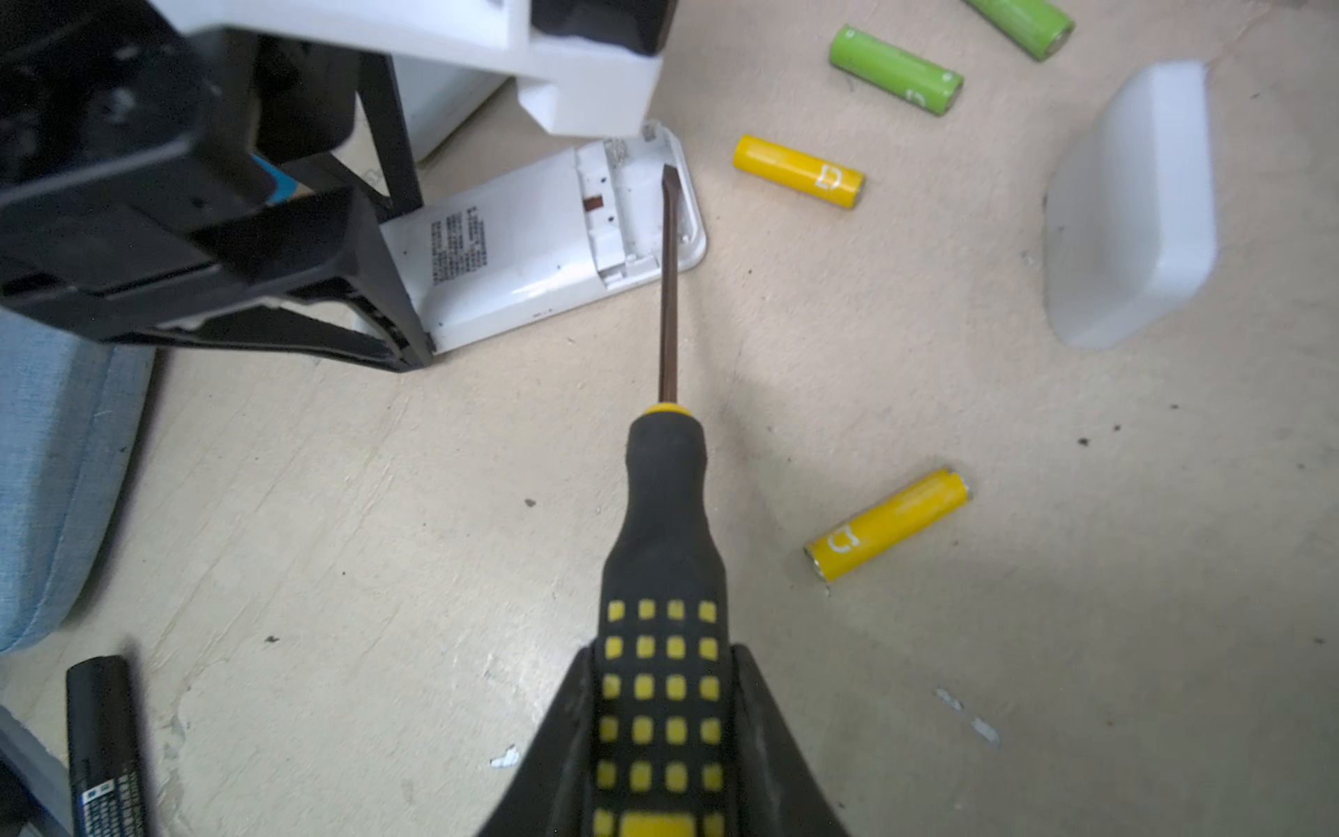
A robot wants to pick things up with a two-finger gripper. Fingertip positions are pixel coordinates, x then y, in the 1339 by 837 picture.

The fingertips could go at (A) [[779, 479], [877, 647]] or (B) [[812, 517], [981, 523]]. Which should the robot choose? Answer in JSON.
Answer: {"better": "A", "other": "slips"}

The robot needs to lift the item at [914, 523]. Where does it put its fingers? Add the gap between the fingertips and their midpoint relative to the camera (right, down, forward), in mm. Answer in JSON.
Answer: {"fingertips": [[849, 469], [922, 586]], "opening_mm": 33, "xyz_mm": [60, 29, 128]}

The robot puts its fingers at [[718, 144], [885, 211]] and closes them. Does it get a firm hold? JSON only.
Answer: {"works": true}

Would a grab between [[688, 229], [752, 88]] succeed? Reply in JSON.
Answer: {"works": false, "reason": "slips"}

